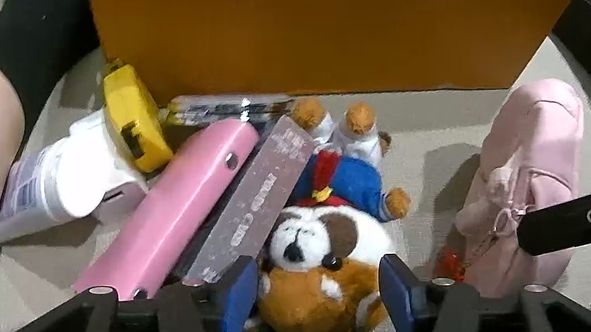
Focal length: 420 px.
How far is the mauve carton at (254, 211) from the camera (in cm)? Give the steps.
Actual span ≈ 2.0 cm
Opposite edges: (230, 196), (273, 223)
Span in the image = sqrt((273 - 230)^2 + (223 - 196)^2) = 51 px
Depth = focal length * actual span / span in the image = 420 * 2.0 / 51 = 16.5 cm
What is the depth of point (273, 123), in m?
0.181
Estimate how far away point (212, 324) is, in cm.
9.2
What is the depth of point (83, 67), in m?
0.271
